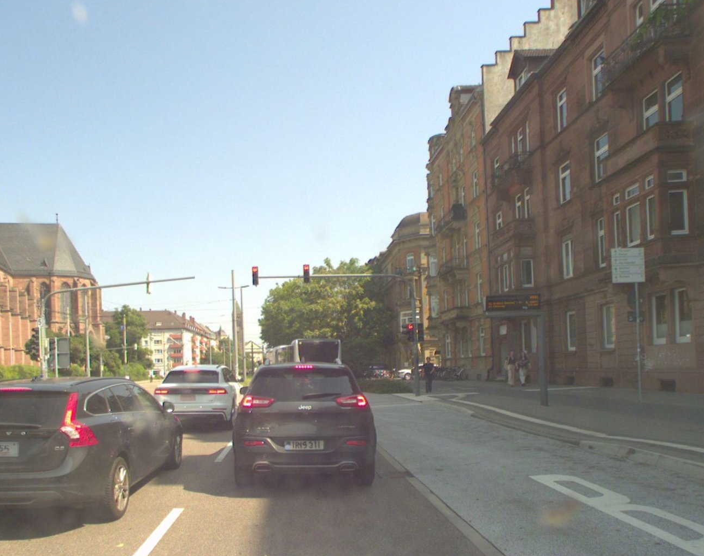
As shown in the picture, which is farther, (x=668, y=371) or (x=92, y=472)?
(x=668, y=371)

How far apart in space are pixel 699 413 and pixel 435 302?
1448 inches

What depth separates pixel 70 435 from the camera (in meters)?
4.37

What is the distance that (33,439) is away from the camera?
14.3ft

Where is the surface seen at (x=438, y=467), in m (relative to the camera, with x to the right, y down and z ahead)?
(1.24, 2.78, 7.75)

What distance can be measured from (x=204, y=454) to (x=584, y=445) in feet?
20.8

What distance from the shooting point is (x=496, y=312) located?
652 inches

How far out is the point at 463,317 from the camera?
132 feet

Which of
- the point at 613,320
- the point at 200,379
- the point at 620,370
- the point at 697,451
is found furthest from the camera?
the point at 613,320

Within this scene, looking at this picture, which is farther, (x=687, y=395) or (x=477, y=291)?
(x=477, y=291)

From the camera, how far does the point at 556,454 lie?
27.3 feet

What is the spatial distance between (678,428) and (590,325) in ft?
49.3

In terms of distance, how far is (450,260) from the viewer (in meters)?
42.4

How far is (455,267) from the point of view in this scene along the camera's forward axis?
146 feet

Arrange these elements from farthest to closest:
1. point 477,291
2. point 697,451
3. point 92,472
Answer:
point 477,291, point 697,451, point 92,472

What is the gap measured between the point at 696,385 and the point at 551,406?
6.00m

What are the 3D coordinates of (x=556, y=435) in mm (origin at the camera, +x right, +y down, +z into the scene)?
(3659, 2884, 9956)

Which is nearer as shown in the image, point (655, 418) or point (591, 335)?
point (655, 418)

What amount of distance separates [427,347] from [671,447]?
5407 cm

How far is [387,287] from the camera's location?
2939 inches

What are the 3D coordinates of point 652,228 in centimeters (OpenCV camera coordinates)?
(1076, -159, 2168)

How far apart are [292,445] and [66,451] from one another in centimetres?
259

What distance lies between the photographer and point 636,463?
24.3ft
